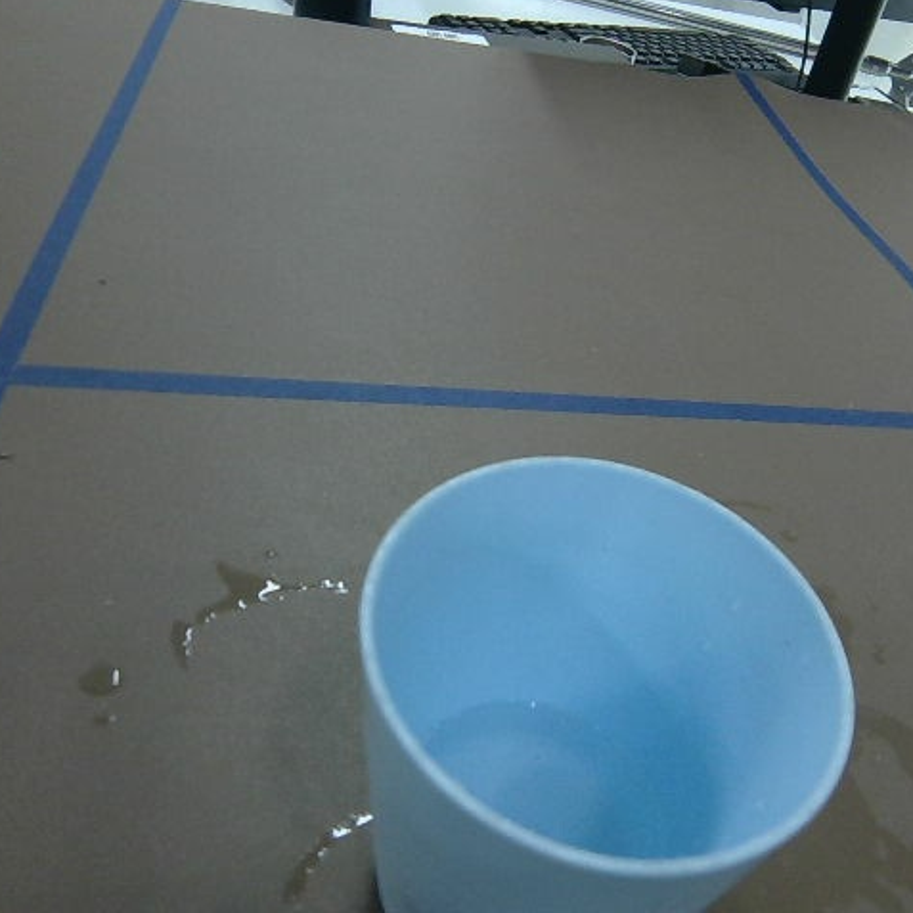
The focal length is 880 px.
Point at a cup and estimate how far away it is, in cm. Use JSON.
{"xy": [603, 705], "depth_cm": 19.3}
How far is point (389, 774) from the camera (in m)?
0.124
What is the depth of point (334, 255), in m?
0.365
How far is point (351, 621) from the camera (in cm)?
23.0
